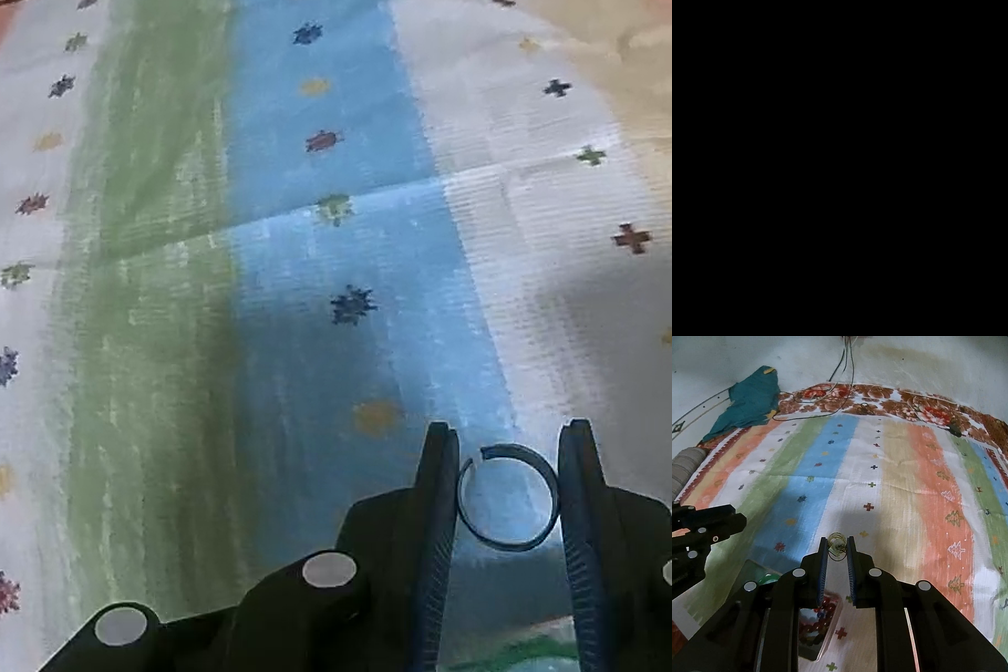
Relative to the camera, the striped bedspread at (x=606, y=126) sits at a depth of 353 millimeters.
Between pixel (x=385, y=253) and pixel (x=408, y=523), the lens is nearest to pixel (x=408, y=523).
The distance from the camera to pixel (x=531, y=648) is 211 millimeters.
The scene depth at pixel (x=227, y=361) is 317 millimeters.
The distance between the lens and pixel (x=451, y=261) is 325 millimeters.
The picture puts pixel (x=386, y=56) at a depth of 418 millimeters.
